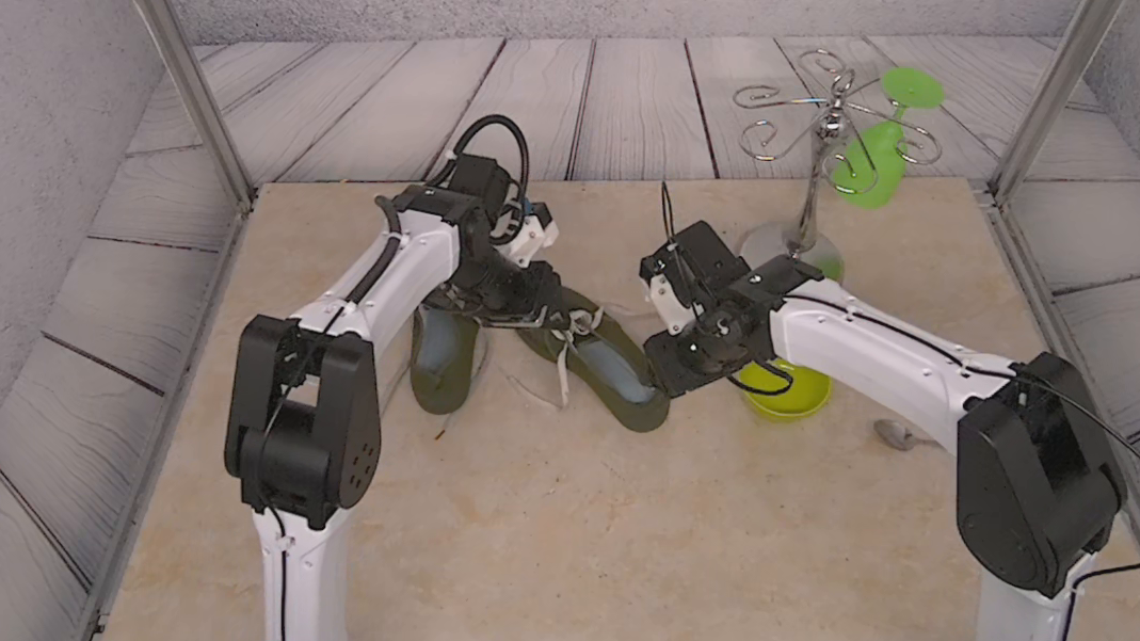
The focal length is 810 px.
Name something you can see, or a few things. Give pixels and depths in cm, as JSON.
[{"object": "green plastic wine glass", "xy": [878, 176], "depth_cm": 102.0}]
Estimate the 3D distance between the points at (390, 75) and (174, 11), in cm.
27.9
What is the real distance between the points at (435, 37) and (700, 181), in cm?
45.7
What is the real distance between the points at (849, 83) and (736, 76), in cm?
25.8
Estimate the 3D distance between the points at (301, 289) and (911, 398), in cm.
83.7
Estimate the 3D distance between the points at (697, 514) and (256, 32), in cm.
82.7
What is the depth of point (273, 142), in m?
1.209
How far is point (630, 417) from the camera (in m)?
0.974
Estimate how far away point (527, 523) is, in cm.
90.1
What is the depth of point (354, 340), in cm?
56.3
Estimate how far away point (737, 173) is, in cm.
126.6
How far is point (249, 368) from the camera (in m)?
0.555
